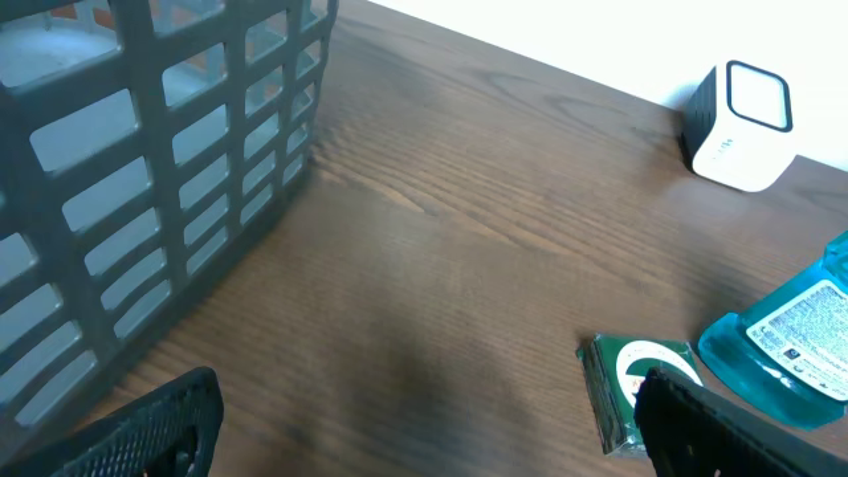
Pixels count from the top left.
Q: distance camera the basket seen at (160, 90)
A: I'd say 4.7 inches.
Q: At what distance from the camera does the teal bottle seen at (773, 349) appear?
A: The depth is 9.8 inches.
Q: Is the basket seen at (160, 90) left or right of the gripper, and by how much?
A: Estimate: 2.9 inches to the left.
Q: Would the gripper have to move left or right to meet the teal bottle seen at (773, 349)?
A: Right, as far as I can tell.
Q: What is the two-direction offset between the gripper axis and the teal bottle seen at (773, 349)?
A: Go 8.0 inches to the right and 3.8 inches down.
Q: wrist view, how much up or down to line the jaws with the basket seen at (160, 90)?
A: A correction of 2.2 inches up.
